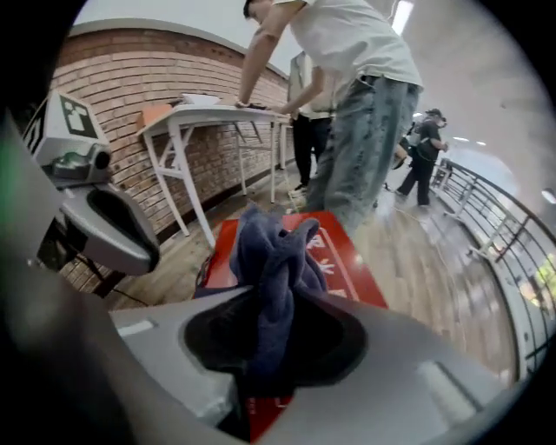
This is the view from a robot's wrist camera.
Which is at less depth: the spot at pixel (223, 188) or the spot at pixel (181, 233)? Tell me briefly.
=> Should be the spot at pixel (181, 233).
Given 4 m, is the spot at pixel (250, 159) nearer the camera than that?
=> Yes
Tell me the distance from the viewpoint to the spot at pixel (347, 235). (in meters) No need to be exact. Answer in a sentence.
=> It's about 0.17 m away.
